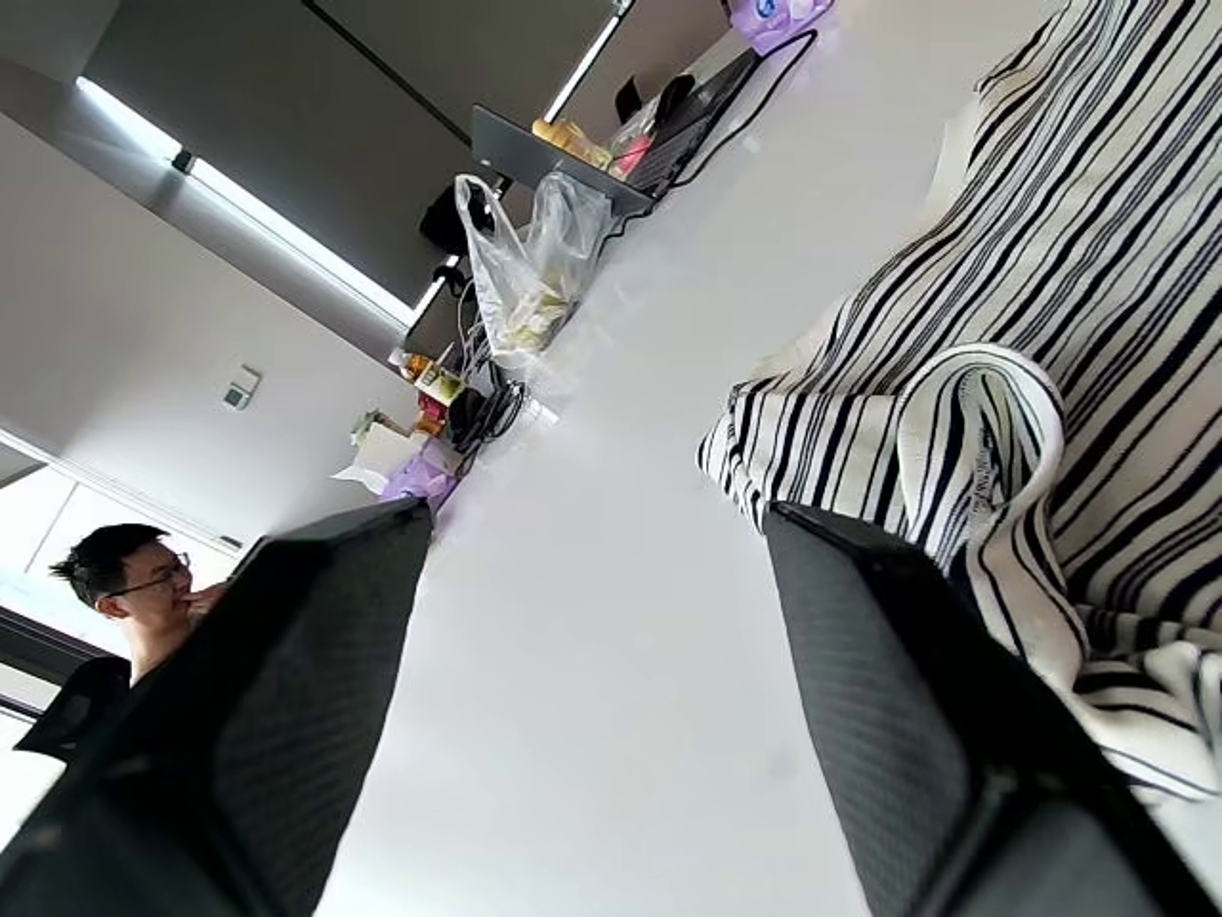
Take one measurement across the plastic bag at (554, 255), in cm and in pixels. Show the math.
True span ~ 17.5 cm
Opposite edges: (474, 274), (598, 246)
Span in pixels = sqrt((598 - 474)**2 + (274 - 246)**2) = 127 px
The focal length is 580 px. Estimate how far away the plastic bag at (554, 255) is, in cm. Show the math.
Depth = focal length * true span / span in pixels = 580 * 17.5 / 127 = 79.9 cm
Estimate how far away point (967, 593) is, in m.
0.119
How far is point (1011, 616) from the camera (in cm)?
11.0
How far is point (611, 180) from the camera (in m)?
0.726
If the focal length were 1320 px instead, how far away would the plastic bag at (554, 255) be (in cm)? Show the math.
Depth = focal length * true span / span in pixels = 1320 * 17.5 / 127 = 181.9 cm
